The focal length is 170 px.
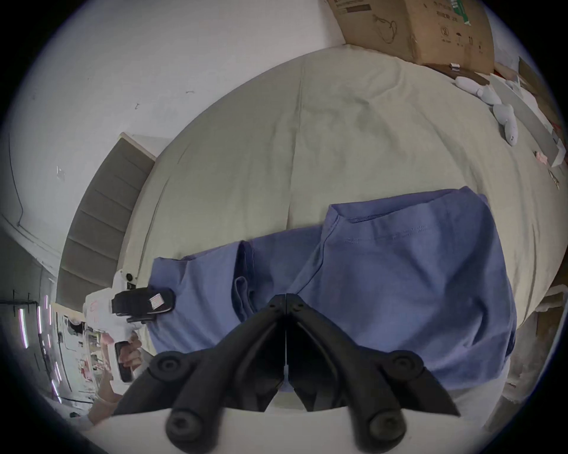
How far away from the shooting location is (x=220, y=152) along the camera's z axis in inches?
14.05

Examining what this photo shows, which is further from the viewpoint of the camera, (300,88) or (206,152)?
(206,152)

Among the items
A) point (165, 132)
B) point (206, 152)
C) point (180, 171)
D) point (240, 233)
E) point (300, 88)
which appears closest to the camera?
point (240, 233)

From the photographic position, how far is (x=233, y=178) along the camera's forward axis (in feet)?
0.922

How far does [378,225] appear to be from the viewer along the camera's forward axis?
12.9 centimetres

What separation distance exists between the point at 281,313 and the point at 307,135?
10.01 inches

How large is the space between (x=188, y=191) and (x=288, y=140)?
265 millimetres

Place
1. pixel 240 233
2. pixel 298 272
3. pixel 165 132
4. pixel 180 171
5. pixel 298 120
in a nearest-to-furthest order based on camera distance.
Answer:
pixel 298 272 → pixel 240 233 → pixel 298 120 → pixel 180 171 → pixel 165 132

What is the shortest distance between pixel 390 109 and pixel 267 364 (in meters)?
0.340

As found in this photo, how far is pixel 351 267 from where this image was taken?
0.124m

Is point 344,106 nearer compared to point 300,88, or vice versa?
point 344,106

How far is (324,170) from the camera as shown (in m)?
0.200

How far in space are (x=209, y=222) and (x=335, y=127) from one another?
25.5 centimetres

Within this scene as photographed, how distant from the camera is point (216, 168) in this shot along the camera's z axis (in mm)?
332

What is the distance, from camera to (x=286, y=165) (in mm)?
233

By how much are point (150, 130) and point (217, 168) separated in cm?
107.6

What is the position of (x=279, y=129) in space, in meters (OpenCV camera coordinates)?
(-0.008, -0.184, 0.284)

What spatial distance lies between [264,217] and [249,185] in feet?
0.238

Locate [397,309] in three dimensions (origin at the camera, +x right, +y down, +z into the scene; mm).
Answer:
(90, 65, 104)

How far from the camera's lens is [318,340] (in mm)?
60

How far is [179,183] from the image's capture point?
0.413 metres

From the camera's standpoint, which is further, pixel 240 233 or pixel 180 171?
pixel 180 171

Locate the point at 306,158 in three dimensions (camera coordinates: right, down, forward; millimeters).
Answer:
(32, -97, 221)
